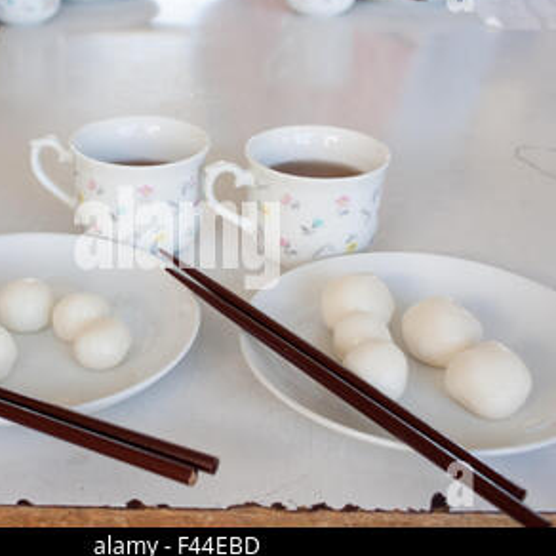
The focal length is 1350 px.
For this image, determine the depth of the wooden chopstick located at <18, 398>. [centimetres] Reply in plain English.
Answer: Around 60.2 cm.
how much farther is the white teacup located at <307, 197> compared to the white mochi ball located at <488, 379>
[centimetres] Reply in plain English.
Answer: Something like 9.7 cm.
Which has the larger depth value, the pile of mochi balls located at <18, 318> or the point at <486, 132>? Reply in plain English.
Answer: The point at <486, 132> sits farther back.
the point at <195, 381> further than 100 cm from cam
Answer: Nope
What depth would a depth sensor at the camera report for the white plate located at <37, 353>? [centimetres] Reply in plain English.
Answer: Approximately 67.7 cm.
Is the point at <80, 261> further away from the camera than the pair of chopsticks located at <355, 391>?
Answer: Yep
